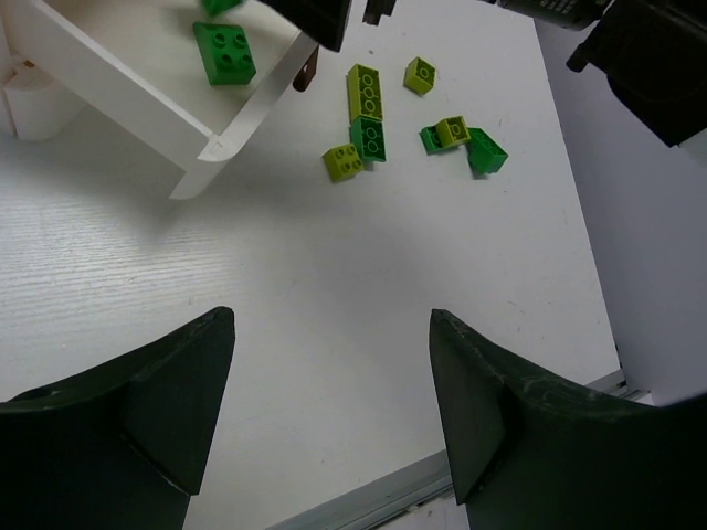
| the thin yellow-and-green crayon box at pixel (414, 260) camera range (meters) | not visible |
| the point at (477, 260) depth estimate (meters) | 0.565 |
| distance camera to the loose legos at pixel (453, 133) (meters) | 0.544 |
